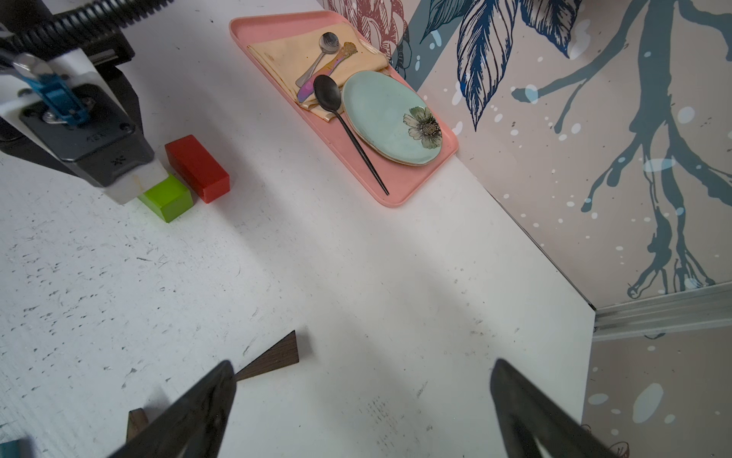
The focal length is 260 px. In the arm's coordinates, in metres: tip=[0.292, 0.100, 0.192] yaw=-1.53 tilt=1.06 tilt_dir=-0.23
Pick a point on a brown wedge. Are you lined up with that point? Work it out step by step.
Brown wedge: pixel (276, 355)
Spot straight below the gripper: (280, 382)
Offset right in the image ≈ -0.011 m
Offset up in the image ≈ 0.018 m
Image right, in the arm's axes = (cos(yaw), sin(yaw)) = (cos(-1.53), sin(-1.53)) = (0.041, -0.999)
Image up, in the arm's axes = (-sin(yaw), cos(yaw)) = (0.999, 0.041)
Move = offset right · image right + offset up · image up = -0.011 · (0.041, -0.999) + 0.018 · (0.999, 0.041) = (0.018, 0.012) m
Target = tip + move = (0.292, 0.100) + (0.018, 0.012) = (0.310, 0.112) m
Length of the move = √(0.018² + 0.012²) = 0.022 m
Lined up (within 0.02 m)? 0.022 ≥ 0.02, so no
